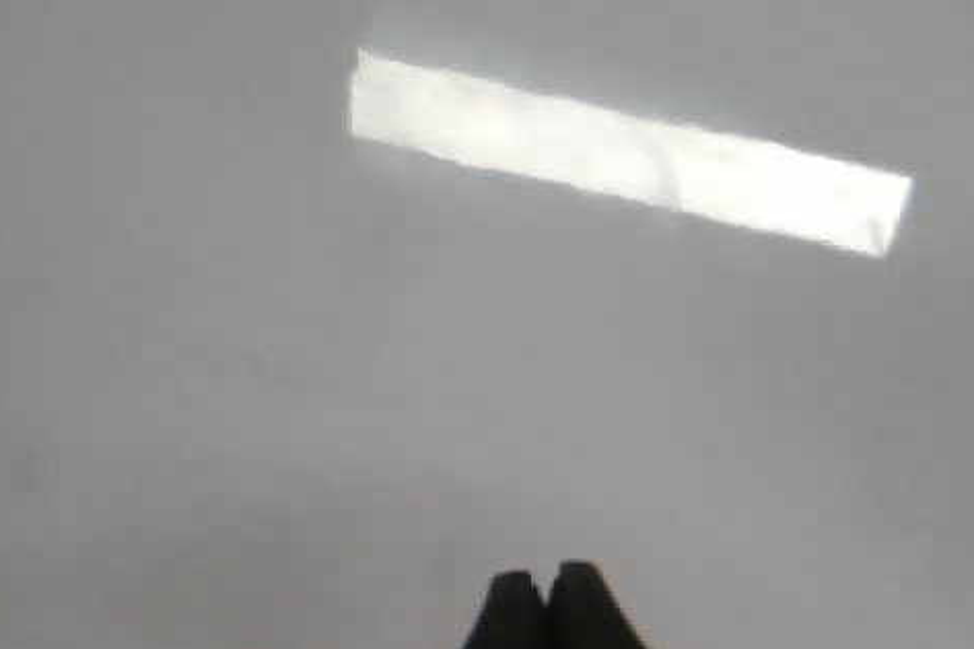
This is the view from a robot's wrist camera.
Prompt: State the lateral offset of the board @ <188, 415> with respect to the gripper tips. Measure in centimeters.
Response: 6.7 to the left

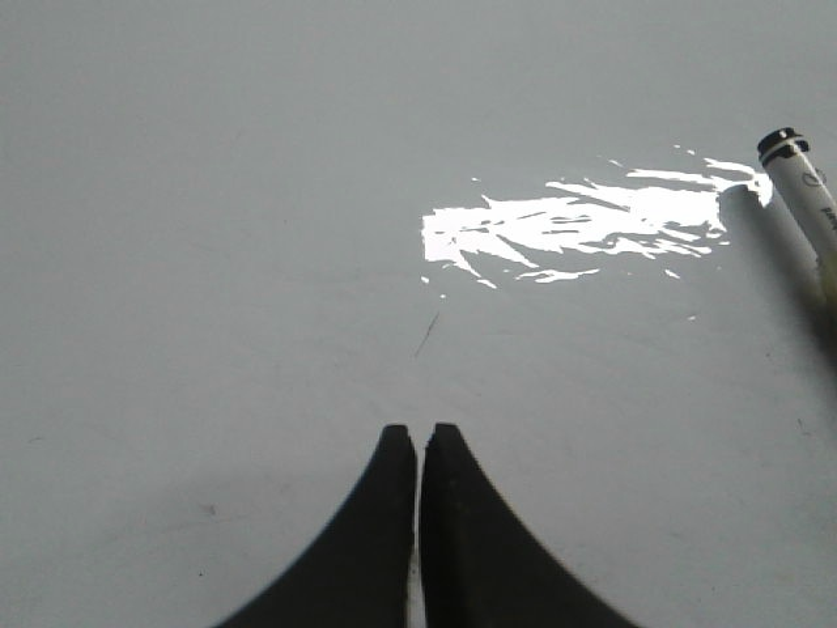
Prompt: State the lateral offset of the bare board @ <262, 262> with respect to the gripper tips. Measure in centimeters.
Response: 5.2 to the left

